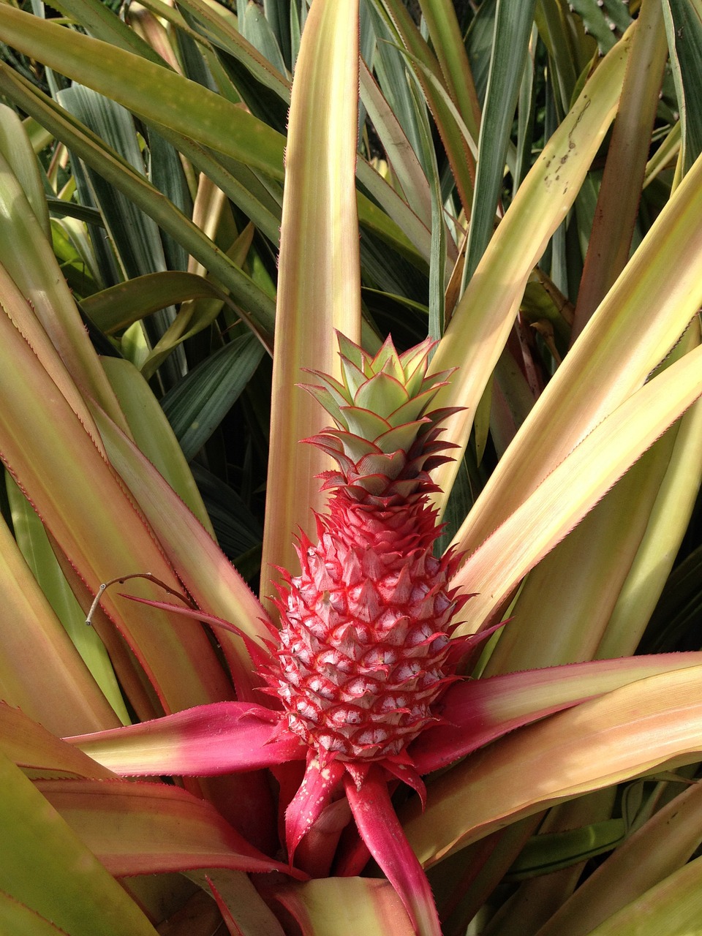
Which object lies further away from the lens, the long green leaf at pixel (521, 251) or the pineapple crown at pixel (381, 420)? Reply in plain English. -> In terms of distance to the camera, between the long green leaf at pixel (521, 251) and the pineapple crown at pixel (381, 420) the larger belongs to the long green leaf.
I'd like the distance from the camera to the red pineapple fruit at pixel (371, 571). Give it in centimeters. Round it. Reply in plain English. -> The z-distance from the camera to the red pineapple fruit at pixel (371, 571) is 44 cm.
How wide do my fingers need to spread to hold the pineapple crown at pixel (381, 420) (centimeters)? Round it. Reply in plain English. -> The width across the pineapple crown at pixel (381, 420) works out to 7 cm.
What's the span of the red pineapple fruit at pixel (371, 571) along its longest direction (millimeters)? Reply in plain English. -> The physical length of the red pineapple fruit at pixel (371, 571) comes to roughly 178 mm.
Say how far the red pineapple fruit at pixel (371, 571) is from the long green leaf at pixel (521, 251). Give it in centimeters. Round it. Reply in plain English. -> Taking depth into account, the red pineapple fruit at pixel (371, 571) and the long green leaf at pixel (521, 251) are 23 cm apart.
